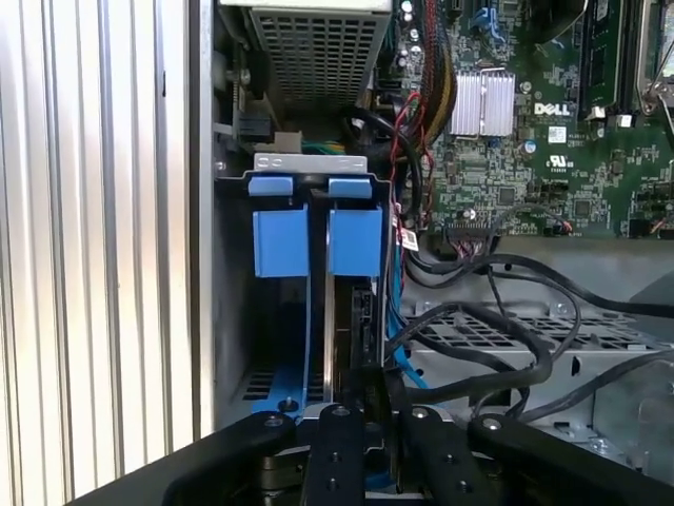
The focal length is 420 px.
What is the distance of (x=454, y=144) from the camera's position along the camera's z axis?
298 millimetres

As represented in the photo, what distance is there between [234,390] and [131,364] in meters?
0.146

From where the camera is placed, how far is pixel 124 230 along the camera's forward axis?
30.8 cm

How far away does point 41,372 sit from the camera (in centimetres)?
30.9

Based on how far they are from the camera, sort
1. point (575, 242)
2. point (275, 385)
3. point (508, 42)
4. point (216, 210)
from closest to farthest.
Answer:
point (216, 210) → point (275, 385) → point (508, 42) → point (575, 242)

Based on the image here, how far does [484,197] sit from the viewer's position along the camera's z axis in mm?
304

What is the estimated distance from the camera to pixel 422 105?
0.235 m

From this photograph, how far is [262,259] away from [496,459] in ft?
0.347

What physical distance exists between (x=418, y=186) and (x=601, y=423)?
166 millimetres

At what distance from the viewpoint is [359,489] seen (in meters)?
0.077

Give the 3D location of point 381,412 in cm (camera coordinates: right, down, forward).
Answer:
(1.4, 4.9, 13.1)

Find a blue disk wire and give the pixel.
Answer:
(396, 315)

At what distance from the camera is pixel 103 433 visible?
314mm

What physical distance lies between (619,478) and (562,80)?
30.0 centimetres

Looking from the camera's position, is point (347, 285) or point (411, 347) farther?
point (411, 347)

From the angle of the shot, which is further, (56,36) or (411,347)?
(56,36)

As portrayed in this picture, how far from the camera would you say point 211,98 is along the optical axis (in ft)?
0.487

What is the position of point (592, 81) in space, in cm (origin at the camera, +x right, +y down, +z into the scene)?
(18.0, -12.4, 29.0)
